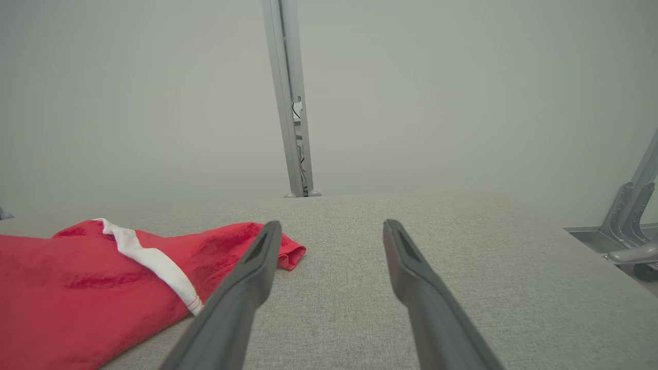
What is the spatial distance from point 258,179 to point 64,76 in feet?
1.775

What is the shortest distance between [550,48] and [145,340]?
0.905 meters

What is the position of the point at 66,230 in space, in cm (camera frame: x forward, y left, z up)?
(28.0, 30.2, -3.1)

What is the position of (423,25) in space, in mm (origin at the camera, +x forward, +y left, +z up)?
(564, -216, 405)

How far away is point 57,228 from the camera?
0.394 metres

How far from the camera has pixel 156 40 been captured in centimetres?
57.6

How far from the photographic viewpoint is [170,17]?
0.556 metres

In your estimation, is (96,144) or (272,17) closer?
(272,17)

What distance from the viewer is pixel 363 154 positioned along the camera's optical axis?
2.311 feet

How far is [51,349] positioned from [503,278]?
0.388 m

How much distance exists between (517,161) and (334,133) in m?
0.518

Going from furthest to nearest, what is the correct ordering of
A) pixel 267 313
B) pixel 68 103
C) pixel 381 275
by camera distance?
1. pixel 68 103
2. pixel 381 275
3. pixel 267 313

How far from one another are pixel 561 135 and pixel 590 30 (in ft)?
0.813

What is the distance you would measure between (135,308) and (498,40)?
2.655 ft

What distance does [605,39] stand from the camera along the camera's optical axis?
1.810 feet

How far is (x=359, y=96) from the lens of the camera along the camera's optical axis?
638 millimetres

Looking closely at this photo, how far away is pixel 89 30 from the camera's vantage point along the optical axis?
56.1 cm

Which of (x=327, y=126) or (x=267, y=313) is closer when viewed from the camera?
(x=267, y=313)

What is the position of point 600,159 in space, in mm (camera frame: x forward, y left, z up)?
(685, -772, 128)

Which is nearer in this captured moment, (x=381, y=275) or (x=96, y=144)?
(x=381, y=275)

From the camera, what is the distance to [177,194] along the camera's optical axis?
0.754 m

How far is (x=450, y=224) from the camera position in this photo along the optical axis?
1.133 feet

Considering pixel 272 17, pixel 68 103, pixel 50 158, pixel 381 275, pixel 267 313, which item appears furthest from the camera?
pixel 50 158
